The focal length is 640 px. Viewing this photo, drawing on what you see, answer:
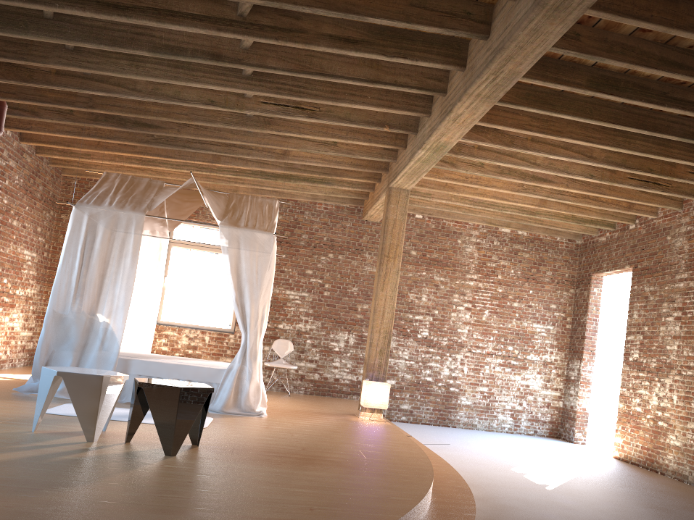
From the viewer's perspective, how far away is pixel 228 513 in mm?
3189

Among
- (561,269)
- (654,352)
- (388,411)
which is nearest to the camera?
(654,352)

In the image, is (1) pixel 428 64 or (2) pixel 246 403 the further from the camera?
(2) pixel 246 403

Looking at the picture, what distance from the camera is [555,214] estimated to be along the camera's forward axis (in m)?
10.5

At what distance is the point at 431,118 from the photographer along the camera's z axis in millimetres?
6654

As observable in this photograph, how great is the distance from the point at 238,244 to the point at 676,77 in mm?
4742

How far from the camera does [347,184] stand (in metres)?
10.1

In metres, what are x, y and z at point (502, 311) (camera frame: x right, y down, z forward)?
(2.84, 0.94, 11.45)

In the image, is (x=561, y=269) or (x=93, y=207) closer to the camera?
(x=93, y=207)

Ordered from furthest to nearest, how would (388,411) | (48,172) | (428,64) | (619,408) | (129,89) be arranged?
(388,411) > (48,172) > (619,408) > (129,89) > (428,64)

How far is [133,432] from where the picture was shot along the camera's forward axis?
4.84 meters

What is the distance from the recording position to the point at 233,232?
295 inches

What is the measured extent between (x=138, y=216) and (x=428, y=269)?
5.54 metres

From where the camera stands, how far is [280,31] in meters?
5.35

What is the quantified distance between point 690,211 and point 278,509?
7.64 m

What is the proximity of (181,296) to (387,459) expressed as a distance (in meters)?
6.48

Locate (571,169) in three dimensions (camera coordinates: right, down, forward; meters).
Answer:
(2.84, -1.14, 8.07)

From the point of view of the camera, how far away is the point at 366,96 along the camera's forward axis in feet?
21.7

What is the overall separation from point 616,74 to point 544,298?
645cm

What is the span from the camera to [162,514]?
3062 millimetres

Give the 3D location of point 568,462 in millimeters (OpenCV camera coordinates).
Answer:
(3043, 2772, 8423)

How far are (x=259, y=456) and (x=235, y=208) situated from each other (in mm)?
3965

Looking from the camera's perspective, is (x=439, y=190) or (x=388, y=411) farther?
(x=388, y=411)
